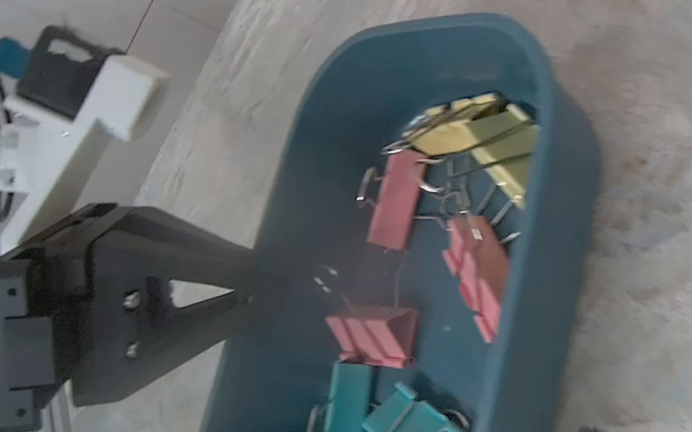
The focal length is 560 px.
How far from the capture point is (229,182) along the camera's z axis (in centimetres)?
50.3

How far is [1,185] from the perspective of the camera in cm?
29.3

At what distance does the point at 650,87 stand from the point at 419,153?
0.424 ft

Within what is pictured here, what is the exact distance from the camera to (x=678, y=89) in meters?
0.204

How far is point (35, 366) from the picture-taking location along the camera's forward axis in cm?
26.4

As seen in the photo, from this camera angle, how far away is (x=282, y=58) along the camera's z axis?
1.590 feet

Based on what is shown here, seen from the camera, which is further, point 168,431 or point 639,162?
point 168,431

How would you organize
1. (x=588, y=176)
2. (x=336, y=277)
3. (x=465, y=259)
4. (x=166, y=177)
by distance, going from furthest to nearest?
(x=166, y=177) > (x=336, y=277) > (x=465, y=259) > (x=588, y=176)

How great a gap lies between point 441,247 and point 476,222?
0.036 meters

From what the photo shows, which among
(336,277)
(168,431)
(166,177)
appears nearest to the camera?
(336,277)

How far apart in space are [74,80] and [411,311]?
175 millimetres

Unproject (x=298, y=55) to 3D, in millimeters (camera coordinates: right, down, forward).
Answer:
(-35, -121, 464)

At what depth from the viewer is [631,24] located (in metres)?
0.227

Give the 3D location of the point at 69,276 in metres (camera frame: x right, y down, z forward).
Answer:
(-0.105, 0.020, 0.270)

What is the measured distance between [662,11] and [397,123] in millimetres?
157

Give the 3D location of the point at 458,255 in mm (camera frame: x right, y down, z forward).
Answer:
(53, 18, 262)

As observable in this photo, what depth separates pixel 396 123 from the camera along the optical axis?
323 mm

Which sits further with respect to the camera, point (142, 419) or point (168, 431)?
point (142, 419)

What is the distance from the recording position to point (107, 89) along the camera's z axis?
27.0 cm

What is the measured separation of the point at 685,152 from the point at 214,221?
387 millimetres

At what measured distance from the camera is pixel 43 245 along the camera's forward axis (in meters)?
0.275

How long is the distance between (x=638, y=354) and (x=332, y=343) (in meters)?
0.169

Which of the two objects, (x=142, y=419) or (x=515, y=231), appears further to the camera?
(x=142, y=419)
